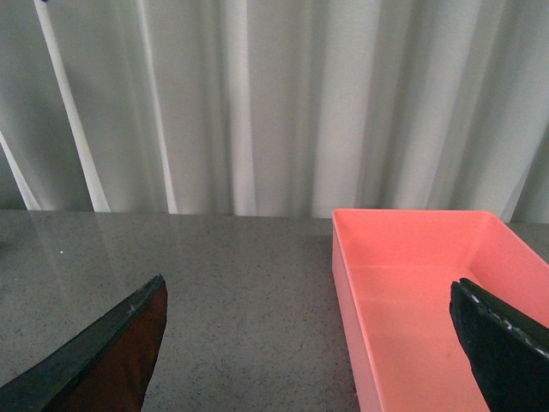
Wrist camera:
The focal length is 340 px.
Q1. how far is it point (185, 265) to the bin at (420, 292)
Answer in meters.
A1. 0.379

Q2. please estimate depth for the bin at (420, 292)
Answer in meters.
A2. 0.516

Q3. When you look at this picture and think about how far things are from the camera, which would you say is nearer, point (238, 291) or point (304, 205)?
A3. point (238, 291)

